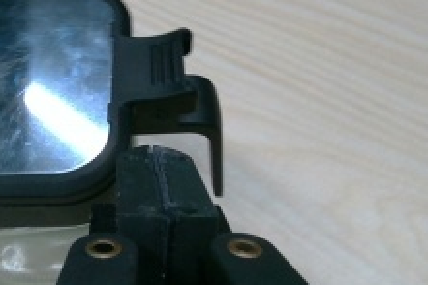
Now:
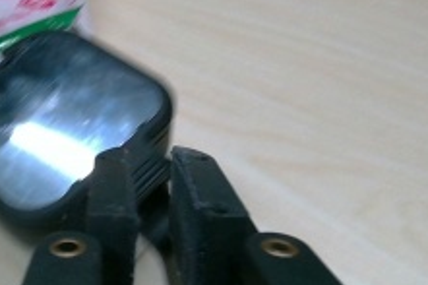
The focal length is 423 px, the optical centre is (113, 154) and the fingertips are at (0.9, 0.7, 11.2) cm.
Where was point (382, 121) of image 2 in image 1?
[372, 98]
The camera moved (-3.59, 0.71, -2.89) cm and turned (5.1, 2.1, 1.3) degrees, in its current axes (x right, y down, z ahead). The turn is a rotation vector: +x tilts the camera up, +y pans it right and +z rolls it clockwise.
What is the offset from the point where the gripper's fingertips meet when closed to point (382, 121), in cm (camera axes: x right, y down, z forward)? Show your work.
In image 1: (372, 98)
Lens distortion: small
With the camera's turn undone = (372, 98) rotated by (-5.1, -2.1, -1.3) degrees = (348, 131)
Shift in x = 348 − 382 = -34 px
Pixels from centre = 348 − 113 = 235 px
Depth = (focal length × move right − pixels from centre × move ahead) / shift = (423 × (-3.59) − 235 × (-2.89)) / (-34) = (-1518.57 − (-679.15)) / (-34) = -839.42 / (-34) = 24.7 cm
Right of the camera ≈ 15.9 cm
Down from the camera ≈ -2.0 cm
From the fingertips = (right, down, depth) − fingertips = (15.9, -2.0, 24.7) − (0.9, 0.7, 11.2) = (15.0, -2.7, 13.5) cm
Would the fingertips close on that exact spot? no
